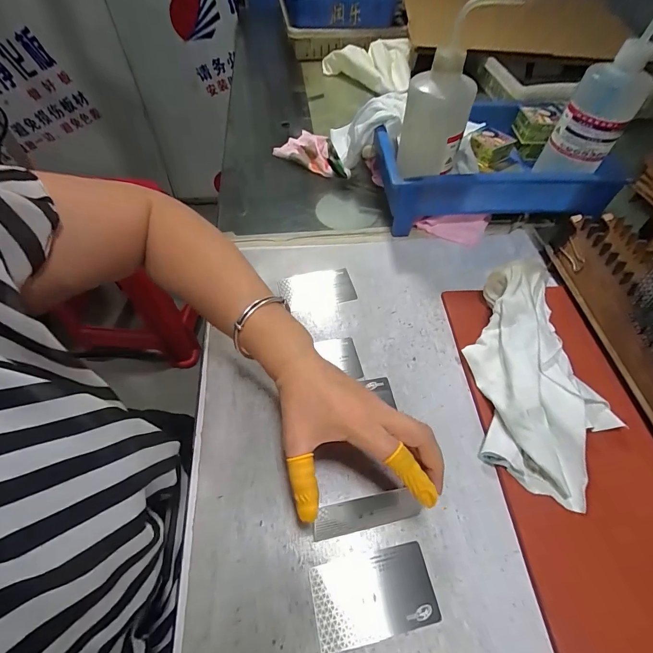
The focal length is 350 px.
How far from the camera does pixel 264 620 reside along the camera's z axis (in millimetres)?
249

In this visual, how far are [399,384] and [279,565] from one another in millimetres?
188

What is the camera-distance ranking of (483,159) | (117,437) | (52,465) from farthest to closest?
(483,159), (117,437), (52,465)

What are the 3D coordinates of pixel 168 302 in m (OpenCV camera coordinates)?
(-0.495, -0.076, 1.100)

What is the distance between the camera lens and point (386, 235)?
0.491m

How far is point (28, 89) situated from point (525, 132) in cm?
183.5

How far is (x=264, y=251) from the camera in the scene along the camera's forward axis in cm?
46.7

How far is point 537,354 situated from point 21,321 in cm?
38.3

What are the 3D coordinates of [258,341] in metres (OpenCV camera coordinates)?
(-0.054, 0.012, 0.278)

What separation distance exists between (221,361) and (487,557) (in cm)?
29.0

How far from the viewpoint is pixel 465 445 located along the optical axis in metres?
0.322

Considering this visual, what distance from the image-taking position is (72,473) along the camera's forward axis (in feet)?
0.550

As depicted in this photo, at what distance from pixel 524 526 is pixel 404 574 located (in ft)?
0.468

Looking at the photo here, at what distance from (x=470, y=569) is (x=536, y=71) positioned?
1.049 metres

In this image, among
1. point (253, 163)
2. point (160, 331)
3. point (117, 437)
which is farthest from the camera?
point (253, 163)

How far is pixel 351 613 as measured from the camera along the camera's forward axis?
251mm

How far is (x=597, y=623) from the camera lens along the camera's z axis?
0.279 m

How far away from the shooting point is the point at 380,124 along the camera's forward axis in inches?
19.12

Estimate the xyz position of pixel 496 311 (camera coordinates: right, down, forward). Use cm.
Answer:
(17.2, -1.5, 35.7)

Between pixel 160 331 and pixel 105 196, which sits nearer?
pixel 105 196

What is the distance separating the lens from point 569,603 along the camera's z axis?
0.291 meters

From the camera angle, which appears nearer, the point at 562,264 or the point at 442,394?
the point at 442,394

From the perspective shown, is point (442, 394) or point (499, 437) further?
point (442, 394)
